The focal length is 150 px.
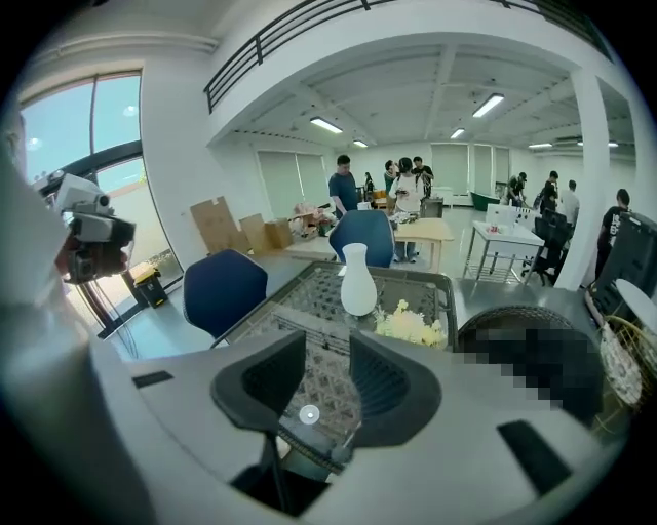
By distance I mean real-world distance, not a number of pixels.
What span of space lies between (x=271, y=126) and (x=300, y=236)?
118.55 inches

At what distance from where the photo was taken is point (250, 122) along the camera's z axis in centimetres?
236.9

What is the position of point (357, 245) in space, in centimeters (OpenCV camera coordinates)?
(7.5, -3.4, 39.3)

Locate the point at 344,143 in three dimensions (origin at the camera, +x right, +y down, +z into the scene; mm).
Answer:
(599, -4375, 5032)

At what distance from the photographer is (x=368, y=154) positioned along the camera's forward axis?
5306mm

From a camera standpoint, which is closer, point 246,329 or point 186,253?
point 246,329

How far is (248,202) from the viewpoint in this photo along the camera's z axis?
327.7cm

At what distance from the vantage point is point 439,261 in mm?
1475

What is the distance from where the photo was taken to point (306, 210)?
13.529 ft

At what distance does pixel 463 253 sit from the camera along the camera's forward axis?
7.339 ft

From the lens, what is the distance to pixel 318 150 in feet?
17.051

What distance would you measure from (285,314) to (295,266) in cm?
196.6

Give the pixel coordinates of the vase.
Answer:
(355, 281)

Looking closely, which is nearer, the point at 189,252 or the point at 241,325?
the point at 241,325

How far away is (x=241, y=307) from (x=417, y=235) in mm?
1597

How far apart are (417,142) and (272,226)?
5.799m

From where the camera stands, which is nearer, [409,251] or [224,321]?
[224,321]

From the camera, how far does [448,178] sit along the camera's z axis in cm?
443.9
